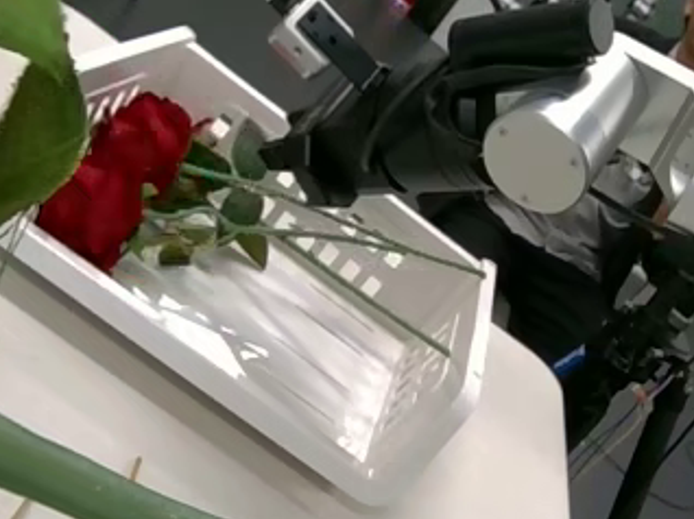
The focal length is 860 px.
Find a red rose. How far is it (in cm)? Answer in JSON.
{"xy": [97, 212], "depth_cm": 56.0}
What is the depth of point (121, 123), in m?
0.646
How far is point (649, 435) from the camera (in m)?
1.177
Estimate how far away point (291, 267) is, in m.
0.781
